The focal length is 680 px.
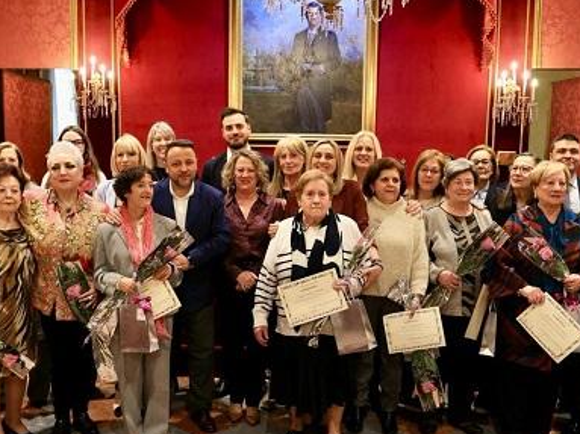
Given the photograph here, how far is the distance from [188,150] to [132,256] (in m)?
0.62

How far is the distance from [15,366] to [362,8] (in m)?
5.15

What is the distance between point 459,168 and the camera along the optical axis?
3.36 metres

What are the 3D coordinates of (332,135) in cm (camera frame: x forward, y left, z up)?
(689, -42, 82)

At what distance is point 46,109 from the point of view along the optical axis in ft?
23.2

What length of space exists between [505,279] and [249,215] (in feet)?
4.23

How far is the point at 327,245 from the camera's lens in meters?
3.11

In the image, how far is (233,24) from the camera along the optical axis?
678 cm

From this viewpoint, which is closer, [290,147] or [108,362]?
[108,362]

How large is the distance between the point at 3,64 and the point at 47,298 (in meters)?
4.44

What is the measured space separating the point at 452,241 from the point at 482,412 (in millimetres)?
1082

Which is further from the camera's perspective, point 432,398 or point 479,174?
point 479,174

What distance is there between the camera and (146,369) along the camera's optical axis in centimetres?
322

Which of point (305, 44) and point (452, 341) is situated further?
point (305, 44)

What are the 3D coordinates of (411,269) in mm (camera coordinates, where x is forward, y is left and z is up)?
(3331, -587, -261)

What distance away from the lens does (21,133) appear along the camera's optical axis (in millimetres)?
6869

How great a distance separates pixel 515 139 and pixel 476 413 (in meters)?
3.94

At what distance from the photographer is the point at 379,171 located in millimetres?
3425

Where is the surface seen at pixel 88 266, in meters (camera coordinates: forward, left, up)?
(3.15, 0.96, -0.24)

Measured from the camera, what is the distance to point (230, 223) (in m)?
3.50

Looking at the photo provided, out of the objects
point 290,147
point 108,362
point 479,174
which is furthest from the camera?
point 479,174

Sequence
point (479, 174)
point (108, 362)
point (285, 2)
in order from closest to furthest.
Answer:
point (108, 362) < point (479, 174) < point (285, 2)

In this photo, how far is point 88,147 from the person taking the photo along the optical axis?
14.0 ft
